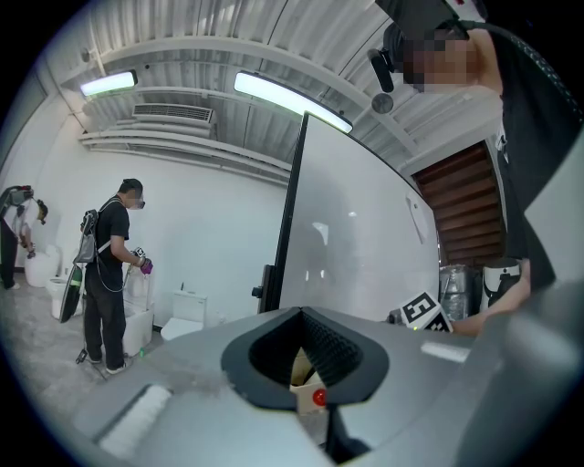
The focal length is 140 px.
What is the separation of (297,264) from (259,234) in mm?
1806

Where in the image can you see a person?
(114,264)

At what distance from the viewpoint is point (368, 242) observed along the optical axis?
410 mm

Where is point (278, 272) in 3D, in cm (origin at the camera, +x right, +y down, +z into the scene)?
(-3.4, 7.8, 27.9)

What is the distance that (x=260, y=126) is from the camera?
1550 millimetres

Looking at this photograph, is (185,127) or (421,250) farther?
(185,127)

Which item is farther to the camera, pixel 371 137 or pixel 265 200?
pixel 265 200

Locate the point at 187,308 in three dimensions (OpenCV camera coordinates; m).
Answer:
(-1.197, 0.824, 1.186)

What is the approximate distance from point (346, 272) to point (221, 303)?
1.888 m

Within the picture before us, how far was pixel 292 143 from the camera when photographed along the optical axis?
5.941 feet

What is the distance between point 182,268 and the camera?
1.491m

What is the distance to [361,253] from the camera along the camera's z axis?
39.0 cm

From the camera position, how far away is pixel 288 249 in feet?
0.980

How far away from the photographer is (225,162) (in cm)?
190.8

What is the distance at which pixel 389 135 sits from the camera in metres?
1.317

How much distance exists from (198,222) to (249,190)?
913mm

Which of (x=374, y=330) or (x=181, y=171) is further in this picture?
(x=181, y=171)

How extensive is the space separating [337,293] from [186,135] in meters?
2.347
